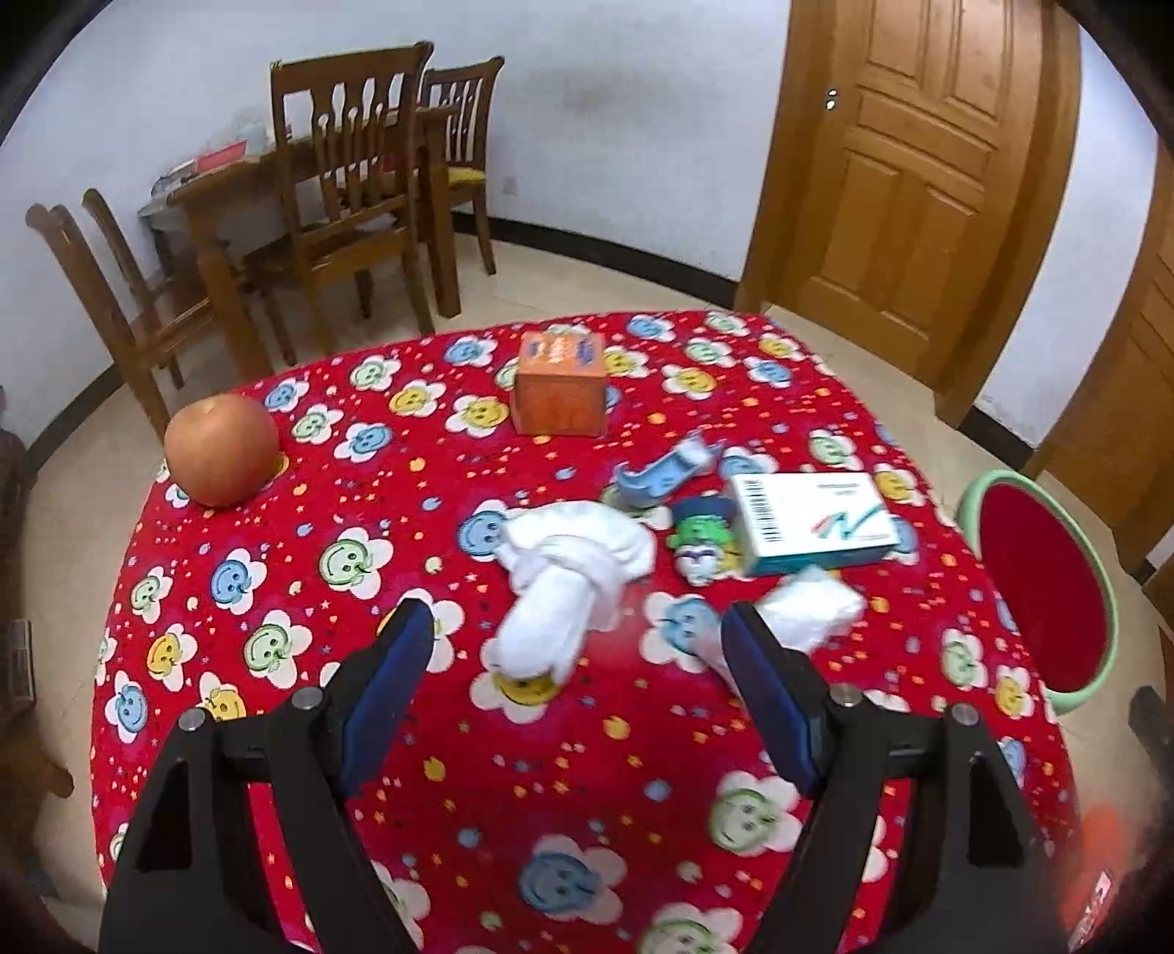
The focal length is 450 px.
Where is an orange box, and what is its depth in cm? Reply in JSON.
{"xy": [560, 385], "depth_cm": 23.1}
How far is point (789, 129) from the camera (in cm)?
97.5
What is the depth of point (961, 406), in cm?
116.6
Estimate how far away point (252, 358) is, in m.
0.882
